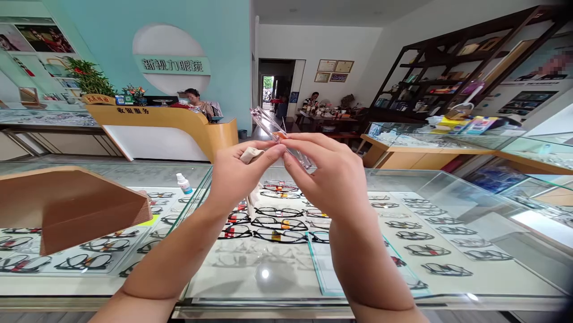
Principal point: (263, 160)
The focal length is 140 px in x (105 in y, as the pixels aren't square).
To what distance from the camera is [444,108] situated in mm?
1855

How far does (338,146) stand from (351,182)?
0.054 metres

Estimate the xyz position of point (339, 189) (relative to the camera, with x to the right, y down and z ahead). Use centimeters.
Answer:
(7.7, 3.9, 14.1)

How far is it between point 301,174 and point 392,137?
2598mm

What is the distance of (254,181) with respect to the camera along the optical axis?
0.587ft

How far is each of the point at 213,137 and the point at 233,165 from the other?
6.458 ft

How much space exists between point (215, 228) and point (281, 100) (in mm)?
6593

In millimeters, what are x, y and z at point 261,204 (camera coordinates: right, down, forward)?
(-12, 296, 712)

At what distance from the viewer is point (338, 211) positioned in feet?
0.500

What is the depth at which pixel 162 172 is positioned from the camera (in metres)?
0.933

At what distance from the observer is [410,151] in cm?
177.5

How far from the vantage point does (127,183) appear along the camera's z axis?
33.67 inches

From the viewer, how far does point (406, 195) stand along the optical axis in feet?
2.785

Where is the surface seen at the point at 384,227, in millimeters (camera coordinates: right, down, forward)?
(543, 394, 623)

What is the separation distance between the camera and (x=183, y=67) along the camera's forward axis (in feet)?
8.107

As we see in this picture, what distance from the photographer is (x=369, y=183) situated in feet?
2.944
